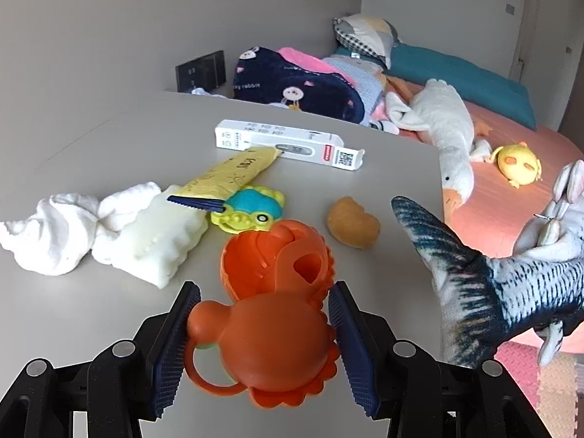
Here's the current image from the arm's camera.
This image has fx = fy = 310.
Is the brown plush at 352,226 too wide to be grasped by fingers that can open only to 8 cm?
no
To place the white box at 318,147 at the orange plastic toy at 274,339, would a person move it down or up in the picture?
down
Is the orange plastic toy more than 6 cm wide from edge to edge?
no
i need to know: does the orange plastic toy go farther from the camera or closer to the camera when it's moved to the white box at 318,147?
farther
